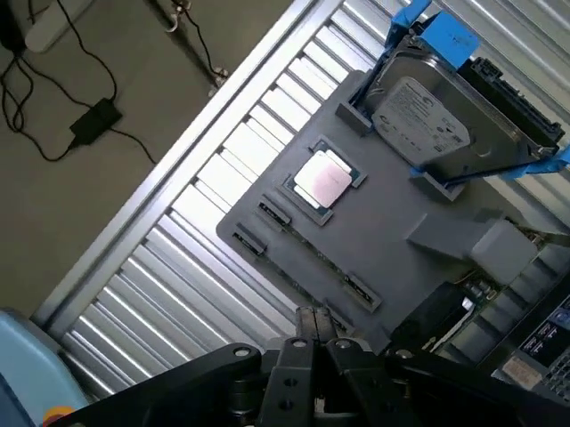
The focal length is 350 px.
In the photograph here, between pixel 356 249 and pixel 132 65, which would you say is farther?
pixel 132 65

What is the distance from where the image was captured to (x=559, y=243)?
0.232 metres

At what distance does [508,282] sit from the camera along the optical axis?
19.4 centimetres

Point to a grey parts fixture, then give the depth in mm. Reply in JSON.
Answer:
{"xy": [374, 232], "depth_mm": 331}

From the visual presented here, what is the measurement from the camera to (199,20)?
3.888ft

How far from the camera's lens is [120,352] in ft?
1.168

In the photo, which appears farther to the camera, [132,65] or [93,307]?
[132,65]

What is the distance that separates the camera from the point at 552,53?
1.082 feet

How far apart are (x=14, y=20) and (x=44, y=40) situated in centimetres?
15.1

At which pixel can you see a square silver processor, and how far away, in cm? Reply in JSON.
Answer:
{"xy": [322, 178], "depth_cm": 31.8}

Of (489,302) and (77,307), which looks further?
(77,307)

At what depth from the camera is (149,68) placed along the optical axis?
120.4 cm

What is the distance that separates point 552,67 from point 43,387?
55.8cm

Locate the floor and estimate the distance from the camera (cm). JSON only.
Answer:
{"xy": [80, 187], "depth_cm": 124.3}

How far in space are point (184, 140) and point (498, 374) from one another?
370mm

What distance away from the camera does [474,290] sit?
269mm

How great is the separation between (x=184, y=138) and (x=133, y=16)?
1142mm

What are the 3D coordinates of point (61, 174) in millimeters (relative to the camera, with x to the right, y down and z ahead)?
(-800, -154, 1244)

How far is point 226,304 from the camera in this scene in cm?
34.9

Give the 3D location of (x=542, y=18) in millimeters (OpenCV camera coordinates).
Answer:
(245, -189, 329)
